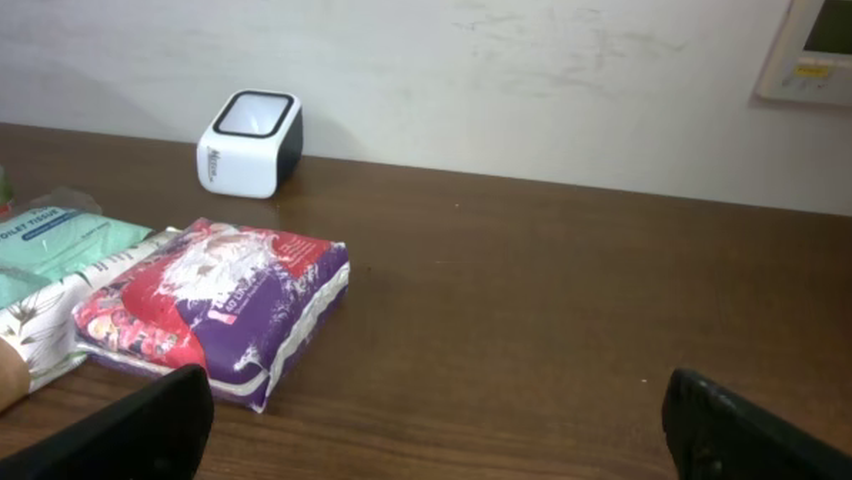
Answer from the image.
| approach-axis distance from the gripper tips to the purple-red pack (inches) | 6 |
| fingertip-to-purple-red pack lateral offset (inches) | 5 to the left |
